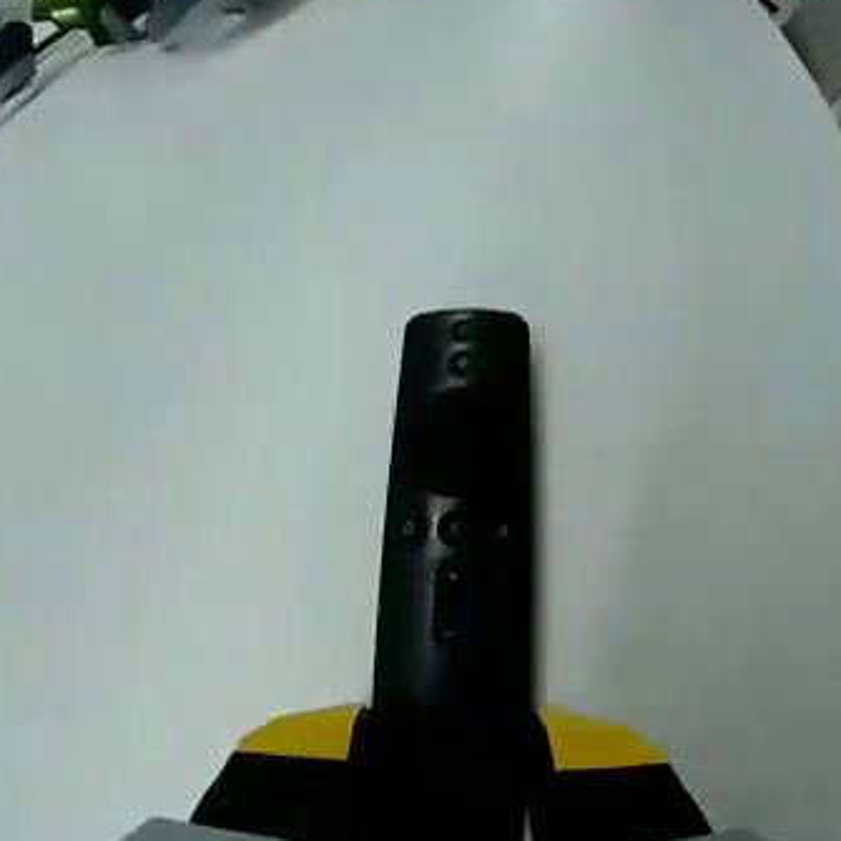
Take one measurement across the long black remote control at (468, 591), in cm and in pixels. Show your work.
Physical size ≈ 3.5 cm
Opposite edges: (380, 591), (533, 591)
Size in the image = 533 − 380 = 153 px
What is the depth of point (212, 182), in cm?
20.2
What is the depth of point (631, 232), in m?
0.19
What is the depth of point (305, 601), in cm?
13.3
